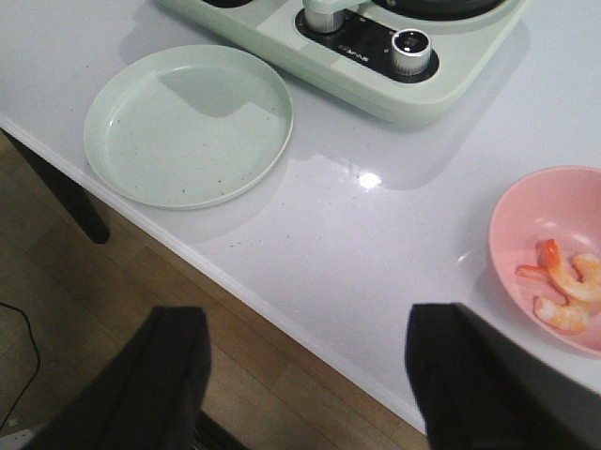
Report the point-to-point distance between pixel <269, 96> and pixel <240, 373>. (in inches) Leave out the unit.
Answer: 31.5
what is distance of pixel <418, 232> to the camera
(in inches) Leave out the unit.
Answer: 14.8
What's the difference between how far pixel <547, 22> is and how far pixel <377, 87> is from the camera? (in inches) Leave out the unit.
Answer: 4.4
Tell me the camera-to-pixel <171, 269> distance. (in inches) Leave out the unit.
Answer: 47.9
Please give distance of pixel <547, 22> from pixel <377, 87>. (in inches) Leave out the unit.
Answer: 9.7
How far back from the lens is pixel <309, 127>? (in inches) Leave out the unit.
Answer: 16.9
